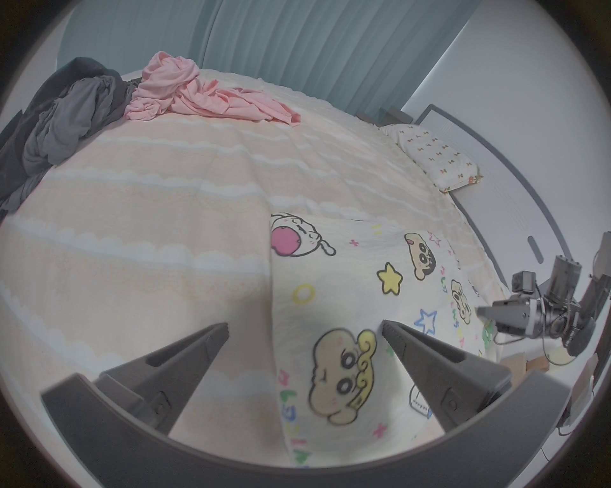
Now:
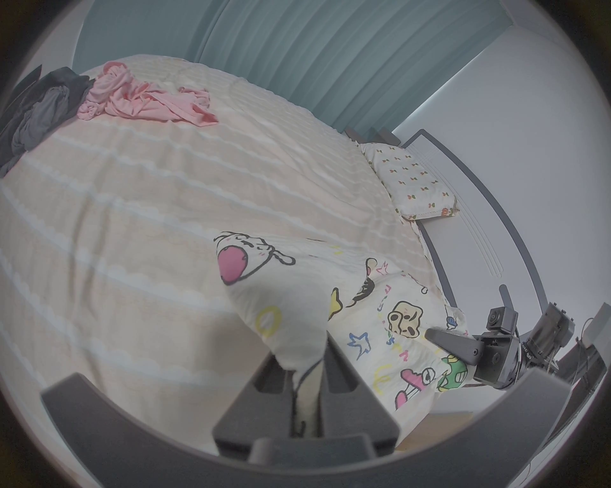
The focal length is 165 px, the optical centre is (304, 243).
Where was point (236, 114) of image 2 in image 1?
[306, 113]
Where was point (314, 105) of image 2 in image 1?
[325, 96]
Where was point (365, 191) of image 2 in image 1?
[413, 172]
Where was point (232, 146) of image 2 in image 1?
[333, 145]
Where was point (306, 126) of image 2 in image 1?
[342, 119]
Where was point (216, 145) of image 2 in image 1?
[324, 145]
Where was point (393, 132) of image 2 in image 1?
[402, 109]
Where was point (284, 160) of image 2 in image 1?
[368, 154]
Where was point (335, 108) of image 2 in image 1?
[346, 96]
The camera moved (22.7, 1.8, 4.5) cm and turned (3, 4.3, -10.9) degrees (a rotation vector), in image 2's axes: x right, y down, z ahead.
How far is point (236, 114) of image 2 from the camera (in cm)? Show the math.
Match in image 1: (306, 113)
Lens distortion: too large to triangulate
Depth by eye: about 35.6 cm
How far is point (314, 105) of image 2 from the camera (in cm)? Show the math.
Match in image 1: (325, 96)
Lens distortion: too large to triangulate
Depth by eye: about 105.4 cm
